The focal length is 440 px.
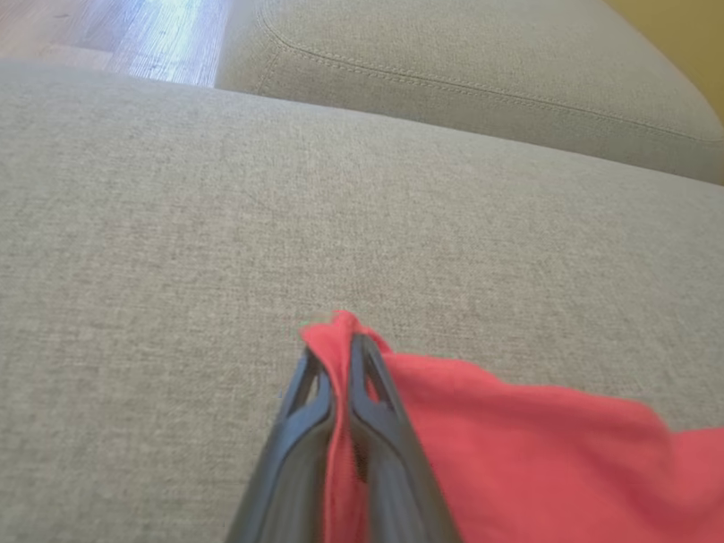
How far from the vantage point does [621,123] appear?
1.467ft

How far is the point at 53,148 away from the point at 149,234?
0.204 feet

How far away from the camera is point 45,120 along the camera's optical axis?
173 mm

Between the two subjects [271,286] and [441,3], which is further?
[441,3]

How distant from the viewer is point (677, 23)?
0.642m

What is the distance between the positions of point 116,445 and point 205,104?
0.547 ft

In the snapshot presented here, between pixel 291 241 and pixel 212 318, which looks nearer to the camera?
pixel 212 318

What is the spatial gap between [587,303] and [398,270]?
7.2cm

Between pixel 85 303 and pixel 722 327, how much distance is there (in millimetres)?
224

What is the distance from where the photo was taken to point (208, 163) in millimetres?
174

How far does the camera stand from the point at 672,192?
259 millimetres

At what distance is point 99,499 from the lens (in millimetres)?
85

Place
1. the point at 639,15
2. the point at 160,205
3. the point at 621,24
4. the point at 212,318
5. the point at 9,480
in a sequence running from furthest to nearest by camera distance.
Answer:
the point at 639,15, the point at 621,24, the point at 160,205, the point at 212,318, the point at 9,480

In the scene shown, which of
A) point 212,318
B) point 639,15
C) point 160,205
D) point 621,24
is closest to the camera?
point 212,318

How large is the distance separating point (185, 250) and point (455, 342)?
0.090 metres

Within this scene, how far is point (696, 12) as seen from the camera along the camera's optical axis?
0.617 m

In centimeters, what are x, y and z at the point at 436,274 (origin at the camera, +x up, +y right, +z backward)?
(-0.1, 2.6, -15.5)

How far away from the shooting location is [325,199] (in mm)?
173

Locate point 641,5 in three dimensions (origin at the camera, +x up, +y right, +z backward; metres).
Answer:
(0.408, 0.428, -0.708)

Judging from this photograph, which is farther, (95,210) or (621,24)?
(621,24)

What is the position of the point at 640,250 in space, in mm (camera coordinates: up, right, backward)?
(9, 122, -198)

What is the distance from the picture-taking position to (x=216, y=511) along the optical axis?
0.089 meters

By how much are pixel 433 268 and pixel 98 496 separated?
118 millimetres
